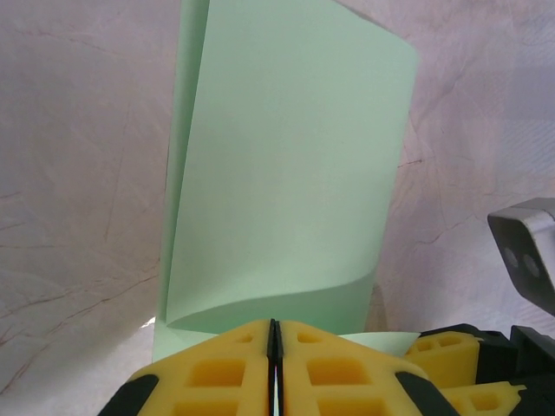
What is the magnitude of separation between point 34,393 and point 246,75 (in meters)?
0.100

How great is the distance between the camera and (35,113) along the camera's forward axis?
2.83 inches

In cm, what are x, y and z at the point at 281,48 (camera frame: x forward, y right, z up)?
(10.6, 0.3, 5.0)

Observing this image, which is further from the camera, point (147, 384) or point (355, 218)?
point (355, 218)

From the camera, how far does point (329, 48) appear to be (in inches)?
4.65

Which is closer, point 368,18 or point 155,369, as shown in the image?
point 155,369

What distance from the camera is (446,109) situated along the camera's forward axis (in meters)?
0.174

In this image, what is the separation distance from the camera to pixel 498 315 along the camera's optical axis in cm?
30.1

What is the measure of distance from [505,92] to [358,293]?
6.52 inches

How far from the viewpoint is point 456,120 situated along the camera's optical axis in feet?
0.601

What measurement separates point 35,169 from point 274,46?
74 mm

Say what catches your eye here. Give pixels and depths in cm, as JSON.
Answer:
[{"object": "paper", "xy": [286, 173], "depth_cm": 11.8}]

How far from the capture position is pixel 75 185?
79 millimetres

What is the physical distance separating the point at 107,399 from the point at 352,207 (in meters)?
0.108

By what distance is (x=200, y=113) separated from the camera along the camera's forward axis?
0.095 m

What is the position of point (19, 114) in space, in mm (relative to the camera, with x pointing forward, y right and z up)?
(70, -53, 20)

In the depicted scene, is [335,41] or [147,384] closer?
[147,384]

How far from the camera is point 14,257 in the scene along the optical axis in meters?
0.075
